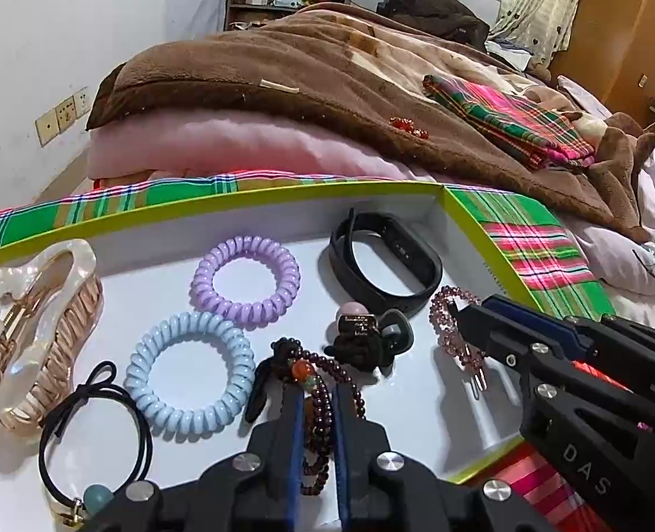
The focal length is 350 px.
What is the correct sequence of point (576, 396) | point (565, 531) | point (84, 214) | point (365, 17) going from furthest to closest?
point (365, 17), point (84, 214), point (565, 531), point (576, 396)

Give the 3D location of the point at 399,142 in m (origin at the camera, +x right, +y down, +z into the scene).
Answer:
(0.077, -0.134, 0.355)

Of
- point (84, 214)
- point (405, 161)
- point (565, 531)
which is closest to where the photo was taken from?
point (565, 531)

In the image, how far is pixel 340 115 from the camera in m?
0.334

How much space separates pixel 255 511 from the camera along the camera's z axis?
0.202 feet

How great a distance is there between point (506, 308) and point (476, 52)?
5.416 ft

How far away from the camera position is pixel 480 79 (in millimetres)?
803

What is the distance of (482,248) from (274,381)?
137 millimetres

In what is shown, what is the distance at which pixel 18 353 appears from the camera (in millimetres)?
96

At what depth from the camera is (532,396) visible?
0.091 metres

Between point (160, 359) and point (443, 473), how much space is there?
0.431 feet

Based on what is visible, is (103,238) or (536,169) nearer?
(103,238)

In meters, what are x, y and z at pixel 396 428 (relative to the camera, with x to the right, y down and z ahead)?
(0.030, 0.068, 0.134)

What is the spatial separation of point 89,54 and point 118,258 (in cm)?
113.4

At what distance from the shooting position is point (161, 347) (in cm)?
13.5

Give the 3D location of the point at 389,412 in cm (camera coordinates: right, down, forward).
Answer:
(2.7, 6.2, 13.9)

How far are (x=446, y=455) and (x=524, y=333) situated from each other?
0.203 feet

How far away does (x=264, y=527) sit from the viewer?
0.060m

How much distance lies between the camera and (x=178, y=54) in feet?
1.077

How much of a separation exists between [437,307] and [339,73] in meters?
0.369

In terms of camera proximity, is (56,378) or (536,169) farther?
(536,169)

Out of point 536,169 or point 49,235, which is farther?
point 536,169

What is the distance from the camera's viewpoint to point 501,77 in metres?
1.230
